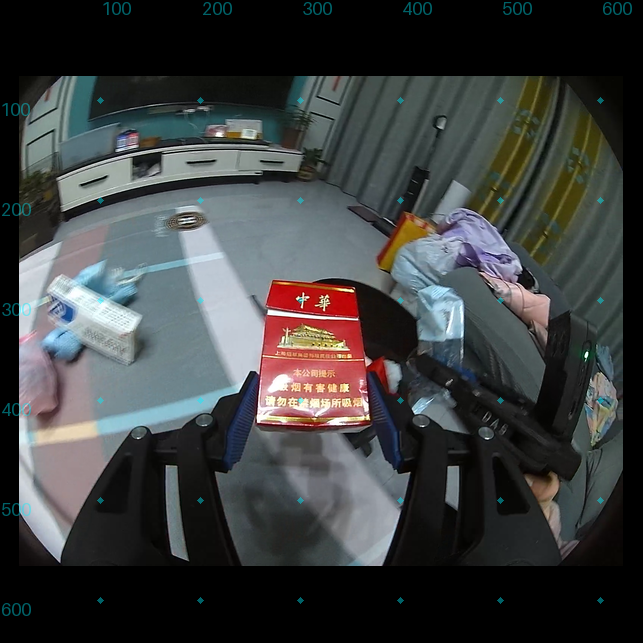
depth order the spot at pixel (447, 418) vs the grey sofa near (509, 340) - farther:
The spot at pixel (447, 418)
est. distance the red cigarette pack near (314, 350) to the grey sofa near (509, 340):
682 mm
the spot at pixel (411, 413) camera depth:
82 mm
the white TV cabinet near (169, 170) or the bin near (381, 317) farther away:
The white TV cabinet
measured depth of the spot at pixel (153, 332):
212 mm
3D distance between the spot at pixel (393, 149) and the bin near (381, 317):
2066 mm
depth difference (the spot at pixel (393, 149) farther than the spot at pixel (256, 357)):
1369 mm
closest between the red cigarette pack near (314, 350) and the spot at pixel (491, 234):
The red cigarette pack near (314, 350)
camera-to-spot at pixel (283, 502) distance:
147 mm
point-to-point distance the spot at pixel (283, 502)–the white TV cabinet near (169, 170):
1866 mm
